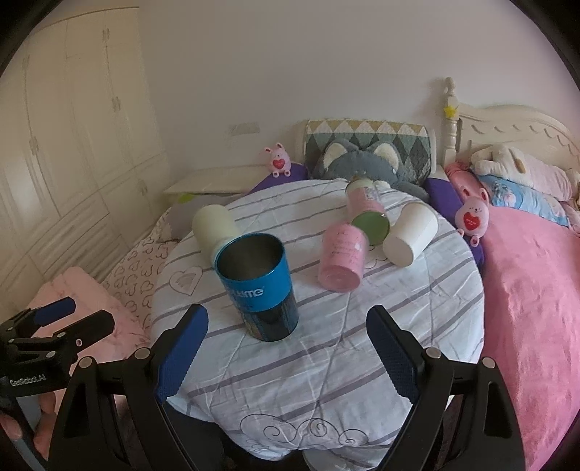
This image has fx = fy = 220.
Can you estimate how wide the blue metal cup located at (252, 269) actually is (cm)? Number only. -> 5.8
What's the range from the camera to the white paper cup located at (415, 228) (cm)? Number only. -> 27.6
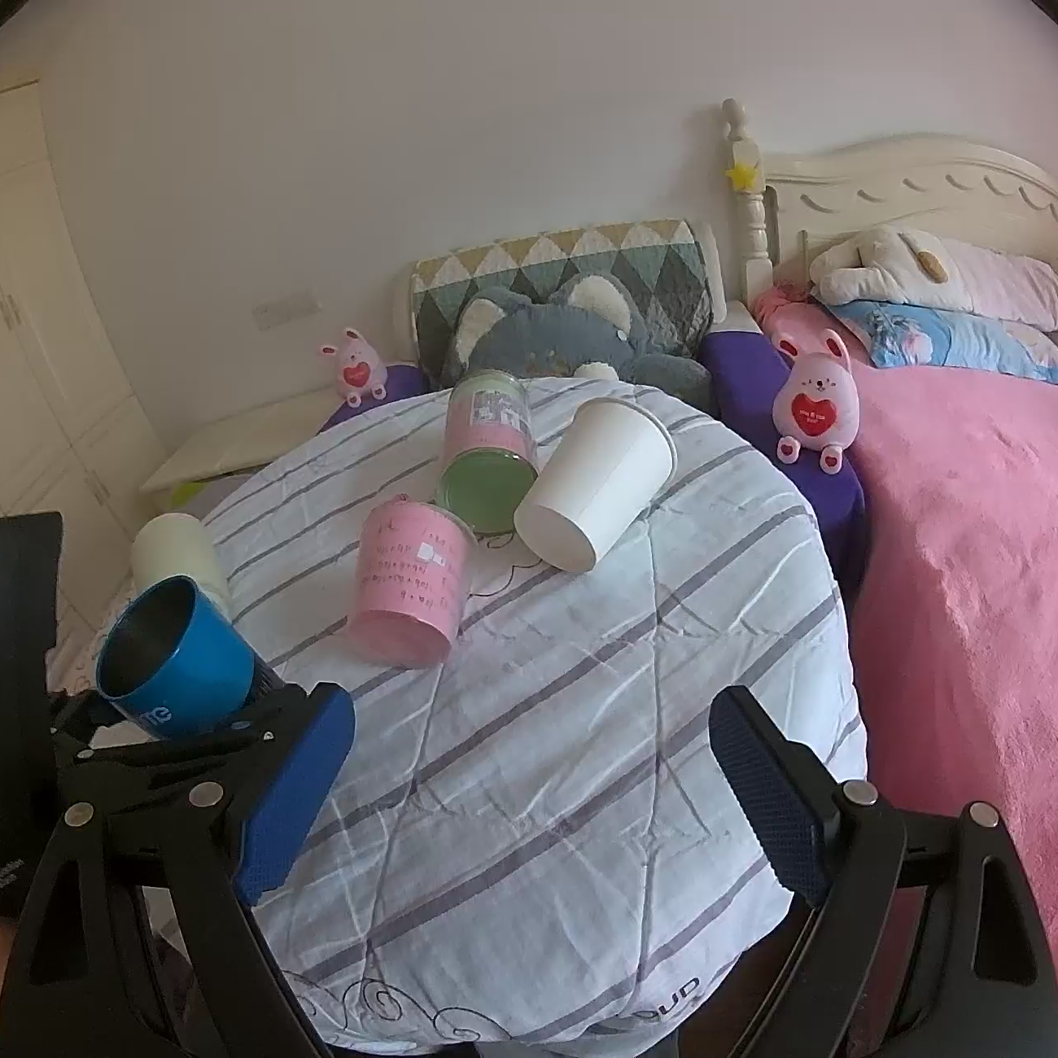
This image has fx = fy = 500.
Can you estimate how wide the white paper cup located at (617, 456) actually is (cm)? Number only. -> 5.7
What's the range from the camera to the blue metal cup located at (173, 662) (cm)? Number only. -> 14.7
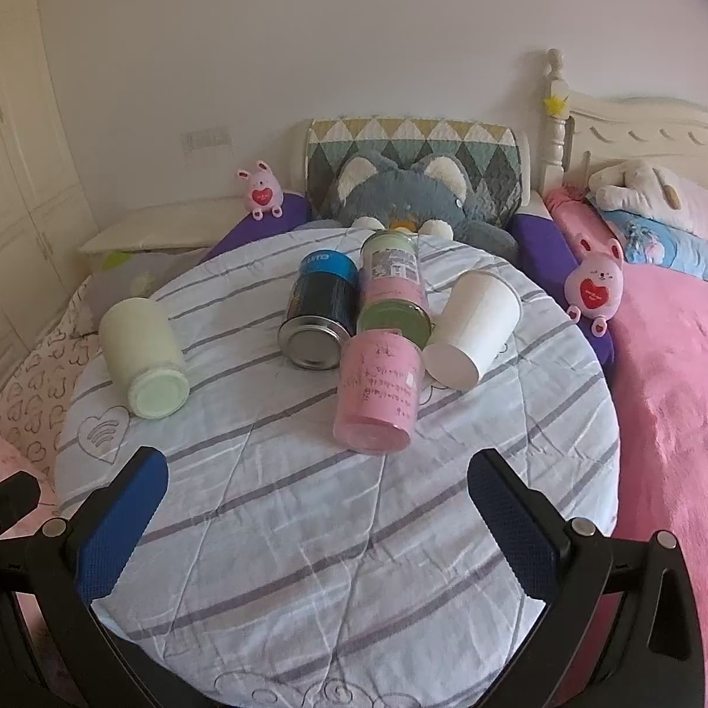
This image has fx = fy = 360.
Can you estimate how wide the dark can located at (317, 325) actually is (cm)? Number only. -> 6.0
What's the range from the camera to the pink cylinder located at (381, 367) (cm)? Number only. -> 23.7
